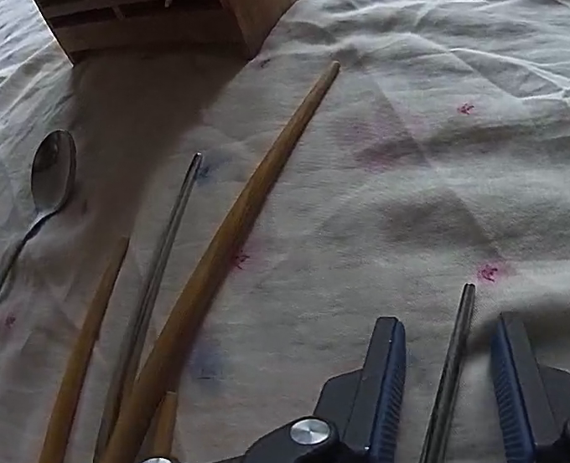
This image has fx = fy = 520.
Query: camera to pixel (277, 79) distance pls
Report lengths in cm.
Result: ~20.8 cm.
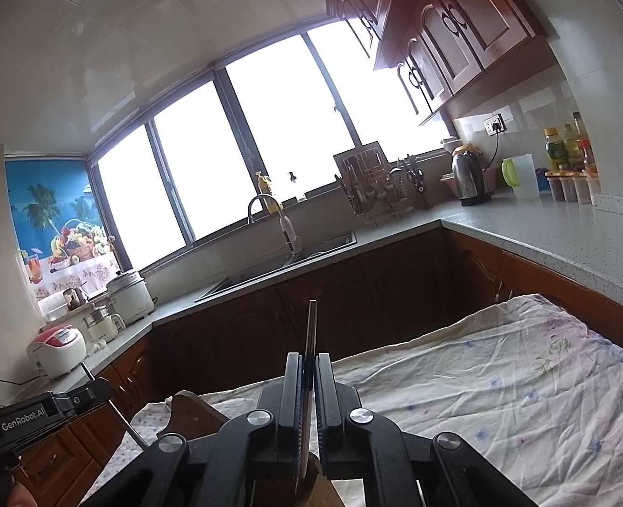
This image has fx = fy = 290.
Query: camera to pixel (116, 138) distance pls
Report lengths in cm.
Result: ~185.5 cm.
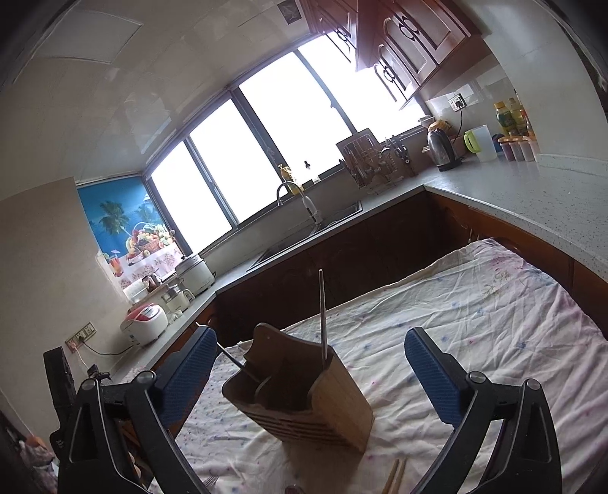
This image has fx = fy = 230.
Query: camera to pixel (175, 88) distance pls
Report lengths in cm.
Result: ~120.9 cm.
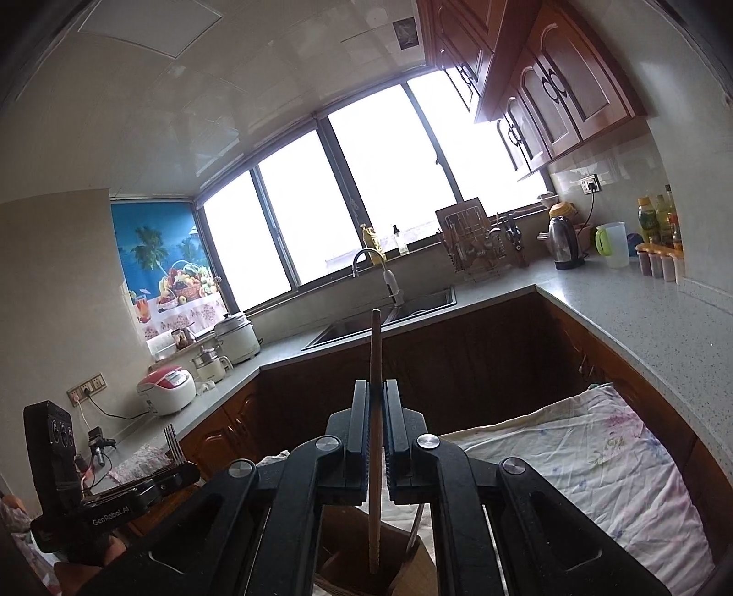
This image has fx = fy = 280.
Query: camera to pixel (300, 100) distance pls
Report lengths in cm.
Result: ~146.7 cm.
